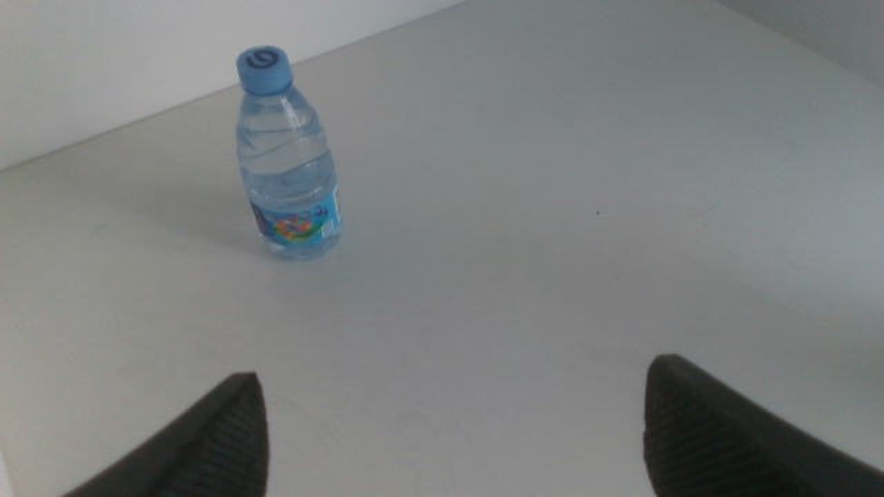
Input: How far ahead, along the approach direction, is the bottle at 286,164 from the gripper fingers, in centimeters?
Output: Estimated 30.2 centimeters.
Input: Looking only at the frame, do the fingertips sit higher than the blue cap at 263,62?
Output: No.
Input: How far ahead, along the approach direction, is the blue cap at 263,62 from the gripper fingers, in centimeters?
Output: Estimated 29.7 centimeters.
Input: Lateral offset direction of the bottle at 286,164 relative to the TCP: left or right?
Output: The answer is left.
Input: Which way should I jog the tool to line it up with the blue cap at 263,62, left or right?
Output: Easy: left.
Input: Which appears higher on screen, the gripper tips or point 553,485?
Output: The gripper tips are higher in the image.
